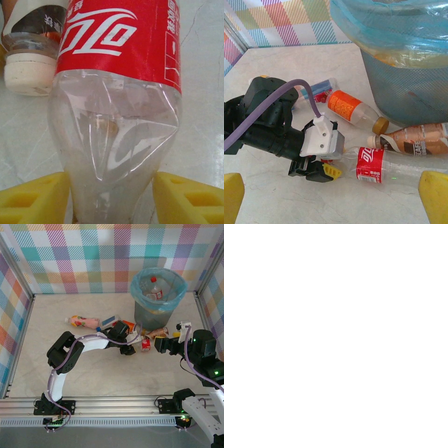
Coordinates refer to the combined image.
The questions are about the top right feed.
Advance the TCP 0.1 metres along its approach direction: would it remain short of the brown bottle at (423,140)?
yep
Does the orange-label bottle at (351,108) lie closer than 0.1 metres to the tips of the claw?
nope
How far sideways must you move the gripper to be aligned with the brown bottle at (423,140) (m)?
right: 0.170
